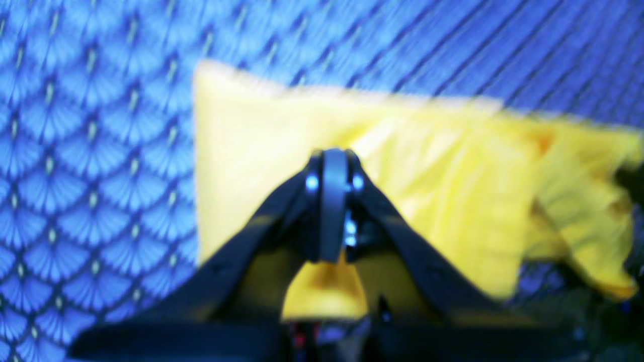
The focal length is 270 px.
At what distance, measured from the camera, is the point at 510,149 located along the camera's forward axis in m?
0.171

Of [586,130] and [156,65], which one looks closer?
[156,65]

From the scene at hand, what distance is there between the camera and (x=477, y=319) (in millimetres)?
51

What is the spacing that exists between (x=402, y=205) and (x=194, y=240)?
0.135m

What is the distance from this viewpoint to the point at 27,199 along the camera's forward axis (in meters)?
0.145

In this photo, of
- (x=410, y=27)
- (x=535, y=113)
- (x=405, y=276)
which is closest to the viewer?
(x=405, y=276)

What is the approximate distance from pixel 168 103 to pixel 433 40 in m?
0.201

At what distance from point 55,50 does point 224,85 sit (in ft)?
0.305

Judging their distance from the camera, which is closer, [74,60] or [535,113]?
[74,60]

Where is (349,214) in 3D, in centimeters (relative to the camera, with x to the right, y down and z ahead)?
(0.8, 1.1, 9.7)

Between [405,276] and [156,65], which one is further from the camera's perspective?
[156,65]

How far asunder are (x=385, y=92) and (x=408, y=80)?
24 millimetres

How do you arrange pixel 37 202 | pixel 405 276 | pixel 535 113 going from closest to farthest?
pixel 405 276 → pixel 37 202 → pixel 535 113

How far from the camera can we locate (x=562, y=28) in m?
0.261

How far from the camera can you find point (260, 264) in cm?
7.0

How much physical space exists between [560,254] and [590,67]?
19.8cm

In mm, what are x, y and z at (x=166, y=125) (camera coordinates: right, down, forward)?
(-98, -35, 165)

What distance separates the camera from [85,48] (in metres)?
0.148

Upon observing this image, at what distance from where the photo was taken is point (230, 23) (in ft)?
0.564

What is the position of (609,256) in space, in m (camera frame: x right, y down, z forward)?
(0.273, 0.071, 0.260)

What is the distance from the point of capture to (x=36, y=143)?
0.474 ft

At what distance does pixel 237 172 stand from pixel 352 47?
12.3cm

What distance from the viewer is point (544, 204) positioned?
0.209 metres
